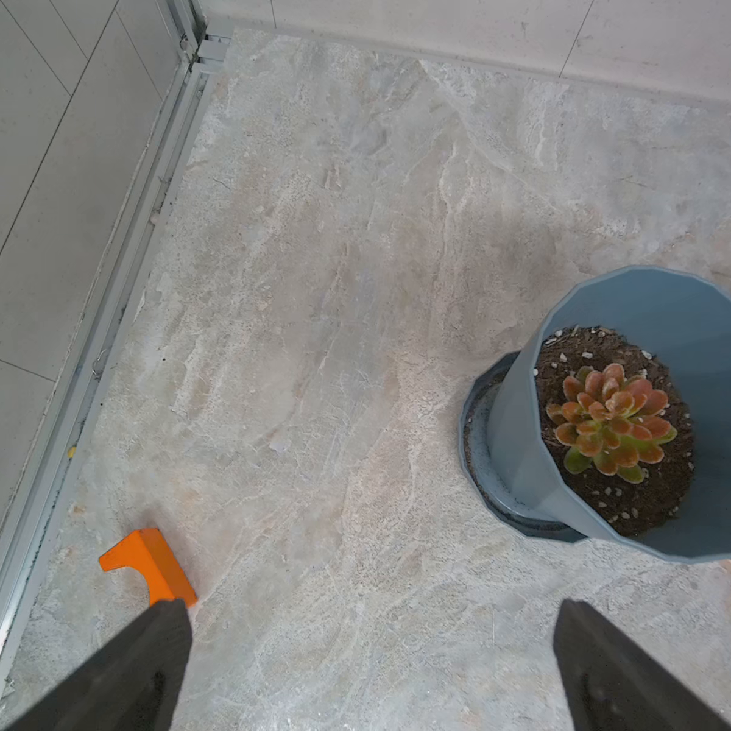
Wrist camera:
Input: does the blue pot at [691, 412] fall within 120 mm of gripper tips
A. No
B. Yes
Output: A
